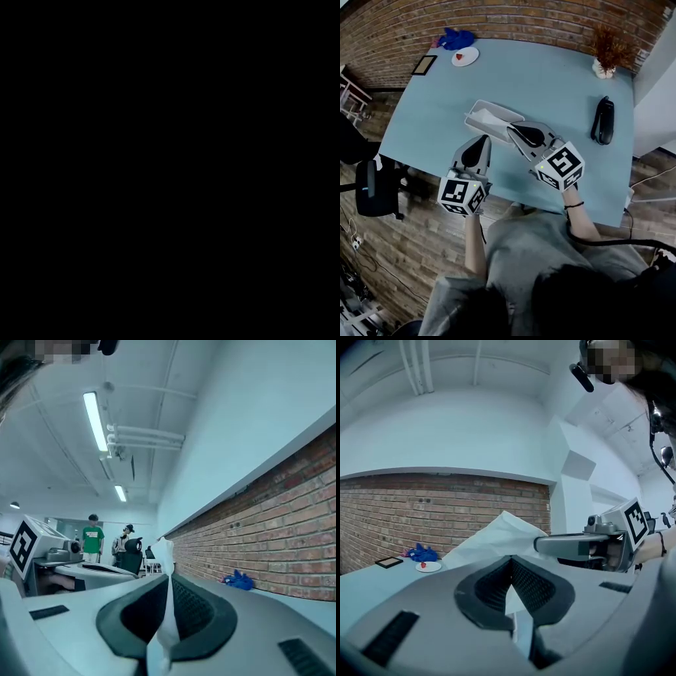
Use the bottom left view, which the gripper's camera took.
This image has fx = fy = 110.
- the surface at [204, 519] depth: 4ft.
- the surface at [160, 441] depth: 6ft.
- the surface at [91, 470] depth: 11ft.
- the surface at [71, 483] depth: 13ft.
